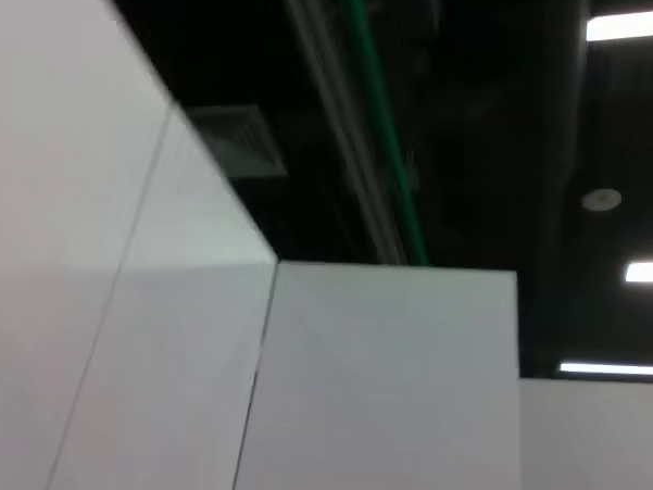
- The surface at <19, 164> and the surface at <542, 315>: which of them is farther from the lens?
= surface at <542, 315>
- The surface at <98, 422> and the surface at <535, 272>: which of them is farther from the lens?
= surface at <535, 272>
- The surface at <29, 171> and the surface at <336, 211>: which of them is farther from the lens?
= surface at <336, 211>
- Based on this photo, what's the distance between the surface at <535, 272> and the surface at <19, 164>? I need it in metres.
= 3.72
